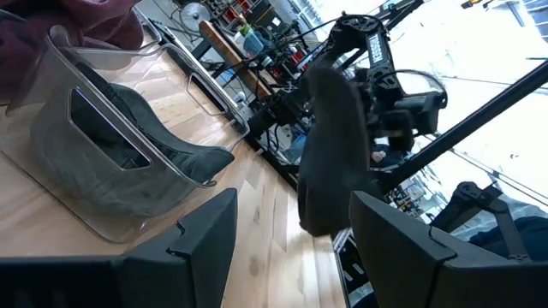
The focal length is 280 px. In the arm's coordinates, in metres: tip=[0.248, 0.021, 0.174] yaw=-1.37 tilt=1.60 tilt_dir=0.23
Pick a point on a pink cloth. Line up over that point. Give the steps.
Pink cloth: at (99, 21)
Where the gripper would land: below the picture
Error right in the picture ≈ -0.183 m
Error up in the picture ≈ 0.174 m
Picture right, in the arm's axes = (cos(yaw), sin(yaw)) = (cos(-1.37), sin(-1.37)) = (0.199, -0.980)
Picture up, in the arm's axes = (-sin(yaw), cos(yaw)) = (0.980, 0.199)
Move = error right * picture right + error up * picture up = -0.183 * (0.199, -0.980) + 0.174 * (0.980, 0.199) = (0.134, 0.214) m
New position = tip + move = (0.248, 0.021) + (0.134, 0.214) = (0.382, 0.235) m
Length of the move = sqrt(0.134^2 + 0.214^2) = 0.252 m
Already lined up (within 0.02 m)? 0.252 >= 0.02, so no
